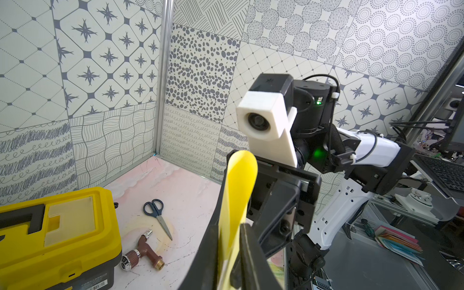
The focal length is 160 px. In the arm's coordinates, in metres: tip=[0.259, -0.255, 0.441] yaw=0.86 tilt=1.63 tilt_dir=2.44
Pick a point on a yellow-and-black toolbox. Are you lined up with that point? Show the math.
Yellow-and-black toolbox: pixel (62, 238)
Going straight down, the gripper lands at: (229, 233)
Error right in the image ~ -0.263 m
Error up in the image ~ 0.138 m (measured parallel to the ground, though from here the point appears below the landing spot)
Image right, in the arm's axes = (cos(yaw), sin(yaw)) = (cos(0.86), sin(0.86)) = (0.652, 0.758)
Image up, in the arm's axes = (-sin(yaw), cos(yaw)) = (-0.758, 0.652)
Move = error right * image right + error up * image up = -0.263 * (0.652, 0.758) + 0.138 * (-0.758, 0.652) = (-0.276, -0.109) m
Target = tip + move = (0.259, -0.255) + (-0.276, -0.109) = (-0.017, -0.364) m
Distance to move = sqrt((-0.276)**2 + (-0.109)**2) = 0.297 m
Lined up (within 0.02 m)? 0.297 >= 0.02, so no
